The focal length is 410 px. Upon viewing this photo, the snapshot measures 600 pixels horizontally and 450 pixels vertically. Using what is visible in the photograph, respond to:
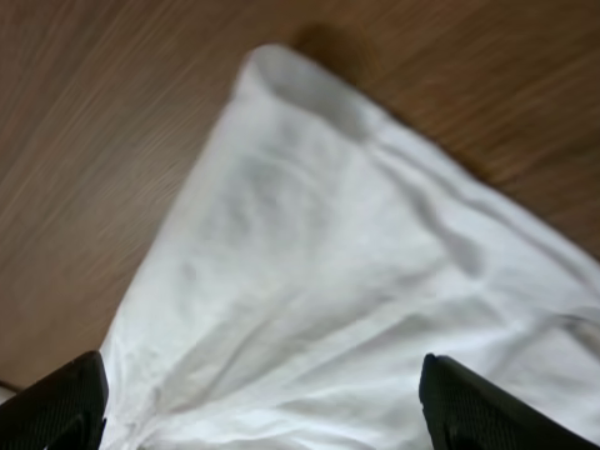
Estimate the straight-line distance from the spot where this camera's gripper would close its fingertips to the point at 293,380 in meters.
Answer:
0.12

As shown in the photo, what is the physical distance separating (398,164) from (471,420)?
95mm

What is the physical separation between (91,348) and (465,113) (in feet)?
0.92

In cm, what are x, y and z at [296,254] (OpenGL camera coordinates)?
(-0.2, -1.3, -18.2)

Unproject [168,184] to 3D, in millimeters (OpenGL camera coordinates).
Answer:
(-66, 20, -198)

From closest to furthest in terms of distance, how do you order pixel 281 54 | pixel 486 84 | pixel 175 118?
pixel 486 84 → pixel 281 54 → pixel 175 118

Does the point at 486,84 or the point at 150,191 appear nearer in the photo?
the point at 486,84

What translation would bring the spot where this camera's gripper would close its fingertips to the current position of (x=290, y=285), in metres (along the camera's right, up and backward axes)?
(0.002, 0.006, -0.094)

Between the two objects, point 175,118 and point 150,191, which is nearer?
point 175,118

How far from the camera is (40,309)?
29.1 centimetres

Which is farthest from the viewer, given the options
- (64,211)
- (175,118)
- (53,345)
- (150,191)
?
(53,345)

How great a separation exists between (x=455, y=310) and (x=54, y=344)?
293mm

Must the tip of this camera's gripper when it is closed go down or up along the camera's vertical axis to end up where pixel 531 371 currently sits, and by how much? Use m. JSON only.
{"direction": "down", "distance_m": 0.021}

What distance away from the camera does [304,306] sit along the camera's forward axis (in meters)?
0.19

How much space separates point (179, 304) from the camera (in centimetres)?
22.5

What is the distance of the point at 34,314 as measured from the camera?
0.981 feet

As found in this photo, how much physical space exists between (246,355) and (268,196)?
93 mm

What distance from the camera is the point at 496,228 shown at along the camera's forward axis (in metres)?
0.14

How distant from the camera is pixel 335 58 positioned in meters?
0.15

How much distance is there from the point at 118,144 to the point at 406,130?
144 millimetres

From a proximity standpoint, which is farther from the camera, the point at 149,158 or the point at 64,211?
the point at 64,211

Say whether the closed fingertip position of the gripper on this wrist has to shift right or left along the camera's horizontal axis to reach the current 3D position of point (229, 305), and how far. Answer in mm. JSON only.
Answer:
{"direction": "left", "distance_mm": 30}

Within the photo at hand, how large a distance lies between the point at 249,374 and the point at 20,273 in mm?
197

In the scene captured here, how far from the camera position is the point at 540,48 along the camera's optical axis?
0.12m

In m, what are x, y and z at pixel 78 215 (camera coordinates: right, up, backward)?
(-0.135, 0.006, -0.236)

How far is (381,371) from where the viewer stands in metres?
0.18

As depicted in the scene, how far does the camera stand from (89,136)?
0.688 feet
